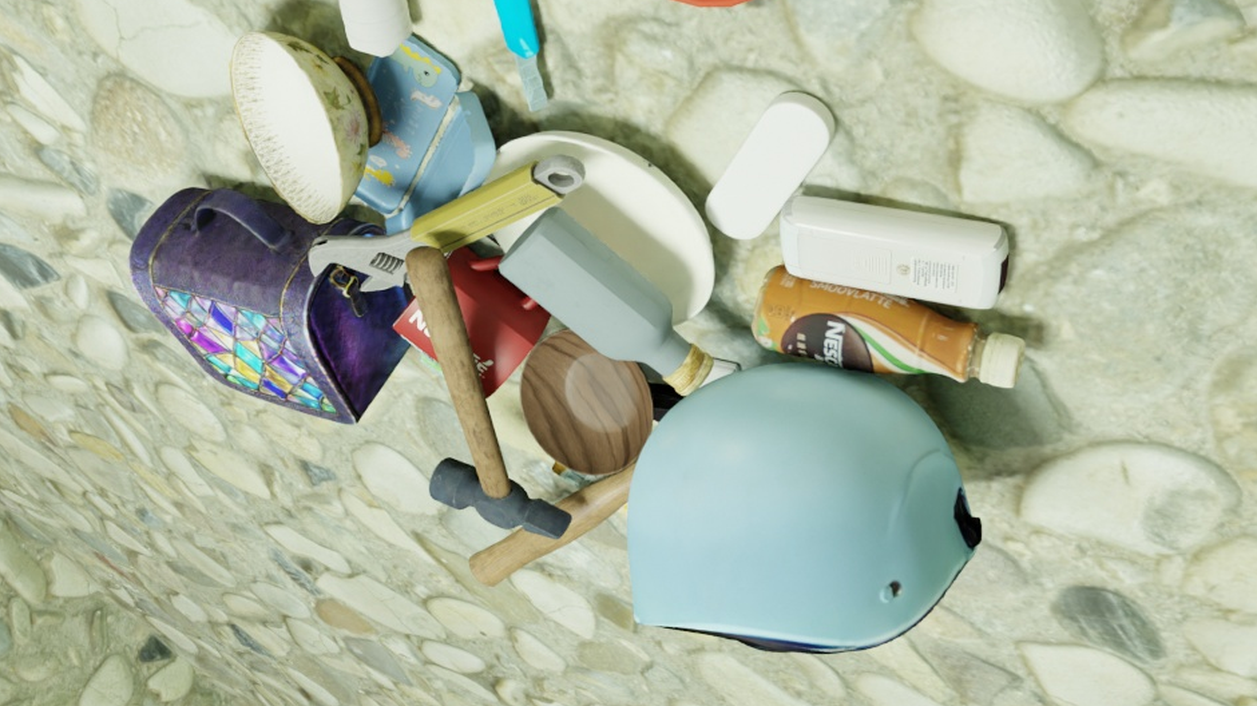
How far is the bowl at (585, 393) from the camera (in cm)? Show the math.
Endpoints: (578, 336), (579, 474)
Real span ≈ 10.9 cm
Span in pixels = √((579 − 578)² + (474 − 336)²) = 138 px
Focal length ≈ 1230 px
Depth = focal length × real span ÷ span in pixels = 1230 × 10.9 ÷ 138 = 97.2 cm
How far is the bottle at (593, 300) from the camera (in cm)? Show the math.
Endpoints: (521, 234), (704, 381)
Real span ≈ 16.5 cm
Span in pixels = √((704 − 521)² + (381 − 234)²) = 235 px
Depth = focal length × real span ÷ span in pixels = 1230 × 16.5 ÷ 235 = 86.4 cm
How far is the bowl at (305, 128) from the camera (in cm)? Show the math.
Endpoints: (243, 35), (335, 219)
Real span ≈ 14.9 cm
Span in pixels = √((335 − 243)² + (219 − 35)²) = 206 px
Depth = focal length × real span ÷ span in pixels = 1230 × 14.9 ÷ 206 = 89.0 cm
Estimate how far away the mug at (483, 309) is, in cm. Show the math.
Endpoints: (500, 256), (422, 351)
Real span ≈ 9.9 cm
Span in pixels = √((500 − 422)² + (351 − 256)²) = 123 px
Depth = focal length × real span ÷ span in pixels = 1230 × 9.9 ÷ 123 = 99.0 cm
